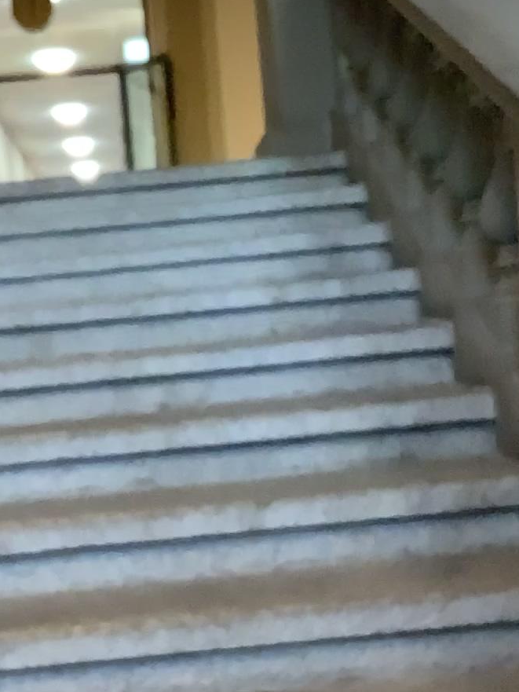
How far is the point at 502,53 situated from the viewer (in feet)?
8.86

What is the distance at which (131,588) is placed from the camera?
7.92ft

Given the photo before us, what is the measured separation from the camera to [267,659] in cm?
222

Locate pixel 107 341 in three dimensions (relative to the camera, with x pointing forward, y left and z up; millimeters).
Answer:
(3409, 407, 13)

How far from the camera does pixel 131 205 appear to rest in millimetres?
4204

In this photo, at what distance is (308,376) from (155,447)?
1.61 ft

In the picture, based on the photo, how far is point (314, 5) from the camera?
4921mm

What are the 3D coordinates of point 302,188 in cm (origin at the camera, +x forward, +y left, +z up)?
(436, -14, 53)

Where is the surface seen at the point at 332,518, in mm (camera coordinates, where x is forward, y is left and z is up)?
(2633, -151, -357)

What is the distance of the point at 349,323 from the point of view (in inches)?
137

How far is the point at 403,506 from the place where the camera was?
267 centimetres

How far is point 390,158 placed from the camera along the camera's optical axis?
13.6ft

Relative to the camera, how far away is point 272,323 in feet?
11.4
